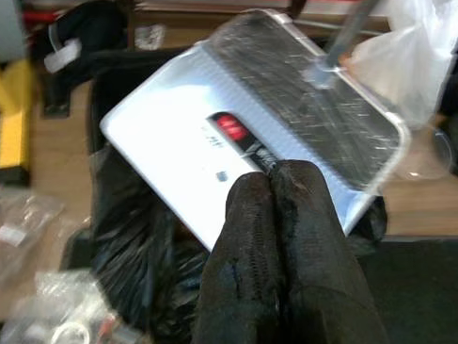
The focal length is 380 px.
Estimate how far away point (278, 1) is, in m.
0.94
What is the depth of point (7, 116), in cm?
83.7
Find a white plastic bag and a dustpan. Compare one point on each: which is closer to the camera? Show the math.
White plastic bag: at (404, 63), depth ≈ 95.8 cm
Dustpan: at (254, 96), depth ≈ 37.7 cm
Comparison: 37.7 < 95.8
Answer: dustpan
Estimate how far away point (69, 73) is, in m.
0.93
